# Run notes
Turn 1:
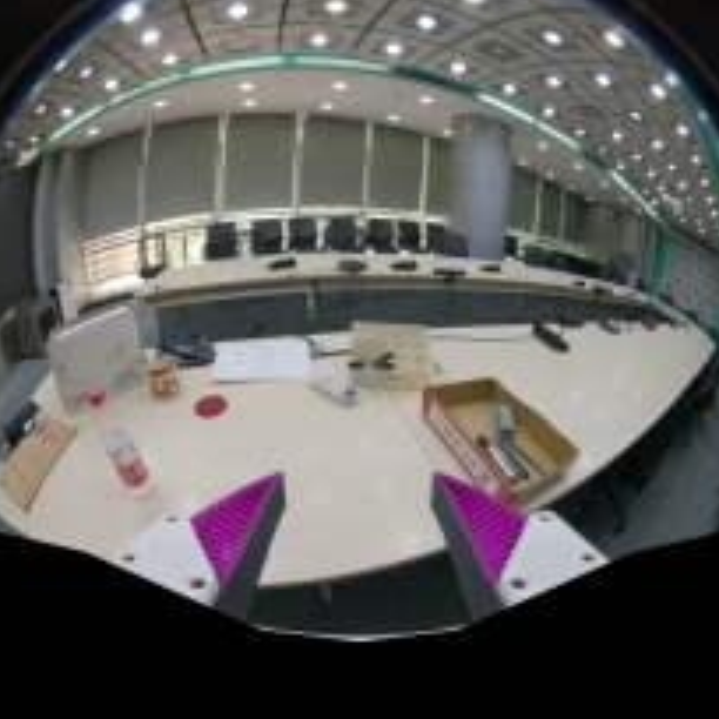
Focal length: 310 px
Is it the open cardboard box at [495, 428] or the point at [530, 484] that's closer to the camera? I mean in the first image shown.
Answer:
The closer one is the point at [530, 484].
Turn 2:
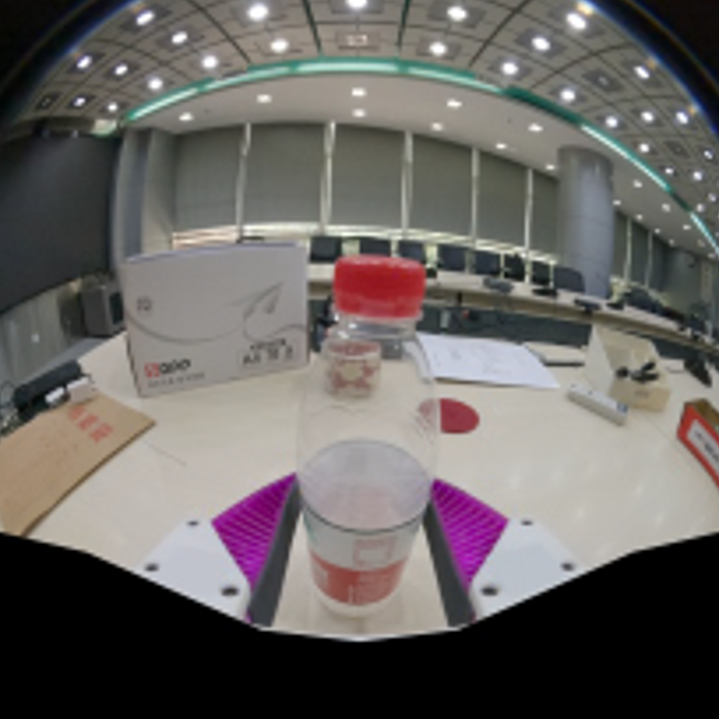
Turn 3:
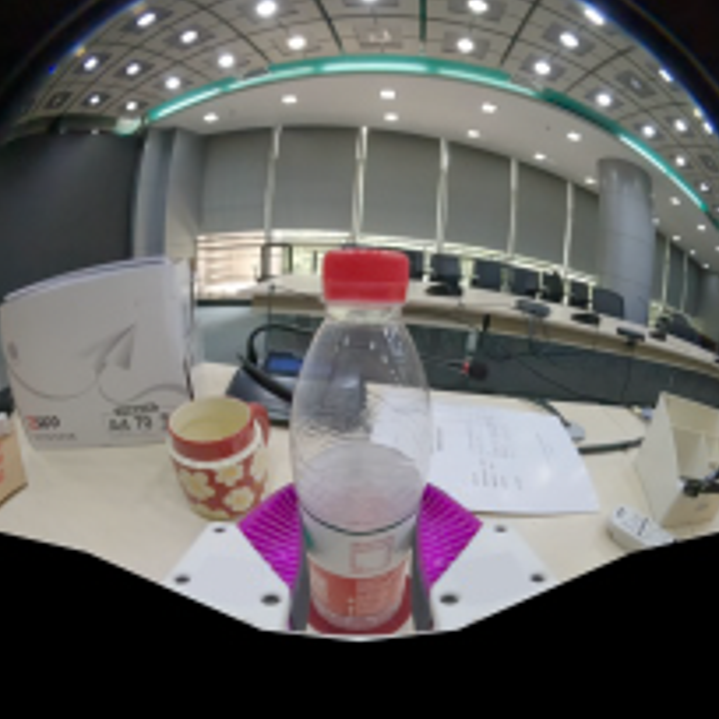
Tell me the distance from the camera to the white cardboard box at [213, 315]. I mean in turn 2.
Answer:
The white cardboard box at [213, 315] sits about 43 cm away.
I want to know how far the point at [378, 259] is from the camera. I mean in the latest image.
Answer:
About 9 cm from the camera.
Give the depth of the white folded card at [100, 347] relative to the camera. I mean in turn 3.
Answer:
Roughly 24 cm.
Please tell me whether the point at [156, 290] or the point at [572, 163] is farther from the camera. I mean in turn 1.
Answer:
The point at [572, 163], by depth.
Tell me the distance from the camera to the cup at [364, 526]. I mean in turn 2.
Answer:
10 cm from the camera.
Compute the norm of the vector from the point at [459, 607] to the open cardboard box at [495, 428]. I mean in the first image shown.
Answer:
~98 cm
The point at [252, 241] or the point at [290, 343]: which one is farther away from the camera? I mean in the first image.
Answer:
The point at [252, 241] sits farther back.
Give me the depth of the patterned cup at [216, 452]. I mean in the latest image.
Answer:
About 21 cm from the camera.
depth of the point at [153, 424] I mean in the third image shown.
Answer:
It's about 31 cm away.
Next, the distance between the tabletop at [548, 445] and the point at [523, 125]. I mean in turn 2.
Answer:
Roughly 459 cm.
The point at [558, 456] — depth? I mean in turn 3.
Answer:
It's roughly 33 cm from the lens.
